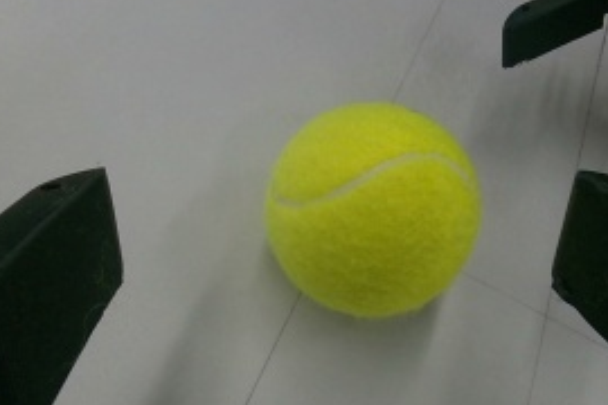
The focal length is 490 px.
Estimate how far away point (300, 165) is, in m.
0.135
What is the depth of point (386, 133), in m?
0.130
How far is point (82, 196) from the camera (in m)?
0.082
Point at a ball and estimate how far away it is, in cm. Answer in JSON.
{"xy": [374, 208], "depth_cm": 12.5}
